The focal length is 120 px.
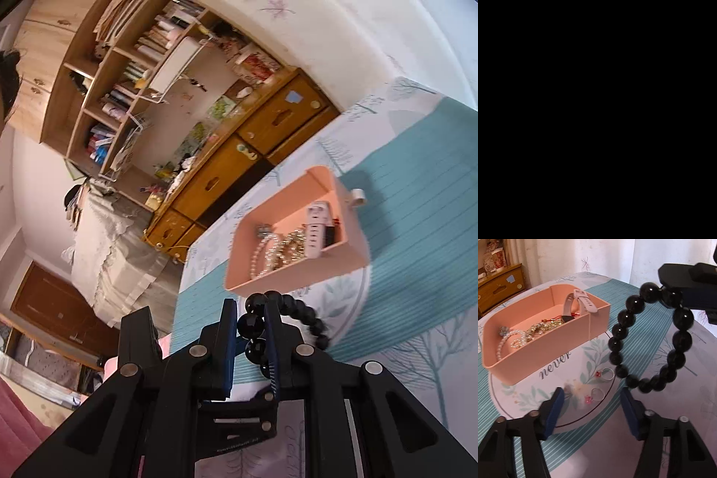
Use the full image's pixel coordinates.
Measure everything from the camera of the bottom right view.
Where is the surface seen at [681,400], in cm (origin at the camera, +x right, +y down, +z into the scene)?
(11.1, 5.5, 12.6)

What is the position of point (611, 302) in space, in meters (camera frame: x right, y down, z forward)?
(0.032, -0.124, 0.253)

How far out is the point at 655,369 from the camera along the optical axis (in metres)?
0.154

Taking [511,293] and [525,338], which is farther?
[511,293]

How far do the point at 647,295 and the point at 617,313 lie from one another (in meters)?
0.168

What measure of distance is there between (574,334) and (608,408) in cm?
9.4

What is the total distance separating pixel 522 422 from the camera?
0.060m

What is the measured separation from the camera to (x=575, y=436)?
101 mm

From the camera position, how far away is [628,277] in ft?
1.099

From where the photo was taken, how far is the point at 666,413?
0.117 meters

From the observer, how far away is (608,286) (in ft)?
1.038

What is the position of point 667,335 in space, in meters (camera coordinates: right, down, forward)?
(0.130, -0.043, 0.199)

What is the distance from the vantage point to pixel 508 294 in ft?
1.728

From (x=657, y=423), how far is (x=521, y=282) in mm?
873

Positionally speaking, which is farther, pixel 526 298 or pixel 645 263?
pixel 645 263

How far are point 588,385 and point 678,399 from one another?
0.118 m

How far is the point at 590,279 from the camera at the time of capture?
0.349 metres

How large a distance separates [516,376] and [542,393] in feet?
0.123

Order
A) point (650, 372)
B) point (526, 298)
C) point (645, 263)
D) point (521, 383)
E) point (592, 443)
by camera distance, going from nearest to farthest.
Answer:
point (592, 443) < point (521, 383) < point (650, 372) < point (526, 298) < point (645, 263)

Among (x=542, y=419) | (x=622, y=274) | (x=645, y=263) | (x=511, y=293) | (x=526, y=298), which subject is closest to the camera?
(x=542, y=419)

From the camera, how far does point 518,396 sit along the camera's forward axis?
11.9cm

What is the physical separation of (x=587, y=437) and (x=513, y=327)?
8.54 inches

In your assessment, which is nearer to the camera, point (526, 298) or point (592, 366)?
point (592, 366)
